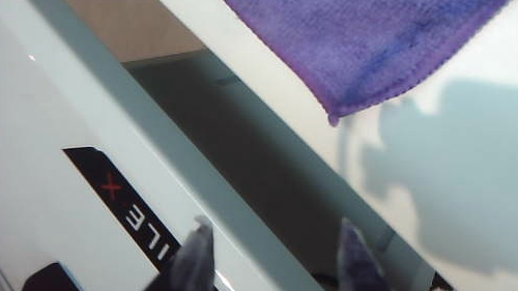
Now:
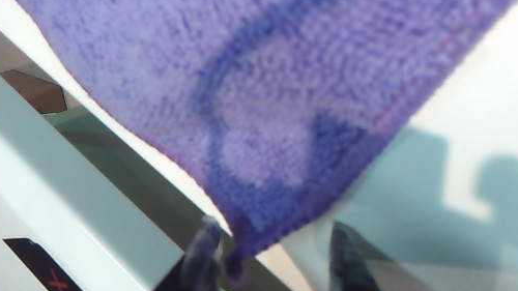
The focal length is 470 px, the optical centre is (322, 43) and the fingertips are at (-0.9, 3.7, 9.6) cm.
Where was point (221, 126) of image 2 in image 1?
[340, 40]
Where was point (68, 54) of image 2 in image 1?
out of view
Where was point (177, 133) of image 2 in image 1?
[304, 44]
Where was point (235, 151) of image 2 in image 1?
[344, 61]
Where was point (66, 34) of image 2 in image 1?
out of view
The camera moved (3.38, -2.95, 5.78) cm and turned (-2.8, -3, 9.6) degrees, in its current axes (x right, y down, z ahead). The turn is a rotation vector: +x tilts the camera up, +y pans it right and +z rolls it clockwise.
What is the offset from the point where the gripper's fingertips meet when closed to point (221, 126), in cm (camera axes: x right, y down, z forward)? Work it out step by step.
In image 1: (340, 40)
Lens distortion: small
Without the rotation = (340, 40) rotated by (2.8, 3, -9.6) degrees = (362, 12)
Parallax in x = 362 − 221 = 141 px
Pixels from centre = 362 − 322 = 40 px
Depth = (focal length × move right − pixels from centre × move ahead) ÷ parallax = (470 × 3.38 − 40 × 5.78) ÷ 141 = (1588.6 − 231.2) ÷ 141 = 1357.4 ÷ 141 = 9.6 cm
Right of the camera = (x − centre x) × depth ÷ focal length = (221 − 322) × 9.6 ÷ 470 = -2.1 cm
Down from the camera = (y − centre y) × depth ÷ focal length = (126 − 43) × 9.6 ÷ 470 = 1.7 cm
From the fingertips = (right, down, depth) − fingertips = (-2.1, 1.7, 9.6) − (-0.9, 3.7, 9.6) = (-1.2, -2.0, 0.0) cm
Would the fingertips close on that exact spot? maybe
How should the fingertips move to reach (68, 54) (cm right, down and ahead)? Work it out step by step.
In image 1: out of view, so can't triangulate
Estimated depth ≈ 12.1 cm
Right of the camera = (x − centre x) × depth ÷ focal length = (68 − 322) × 12.1 ÷ 470 = -6.5 cm
Down from the camera = (y − centre y) × depth ÷ focal length = (54 − 43) × 12.1 ÷ 470 = 0.3 cm
From the fingertips = (right, down, depth) − fingertips = (-6.5, 0.3, 12.1) − (-0.9, 3.7, 9.6) = (-5.6, -3.4, 2.5) cm
Would the fingertips close on that exact spot? no
